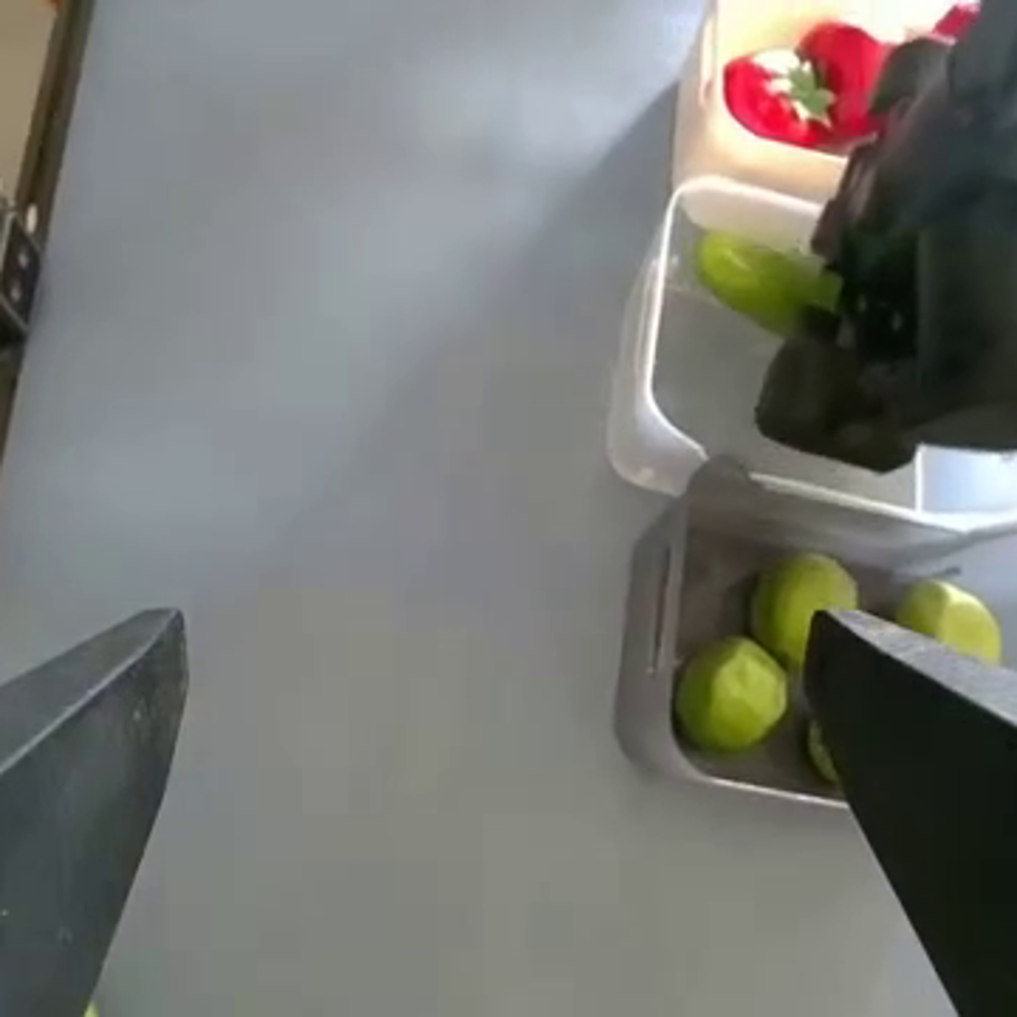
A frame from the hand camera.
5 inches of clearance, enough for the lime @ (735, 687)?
yes
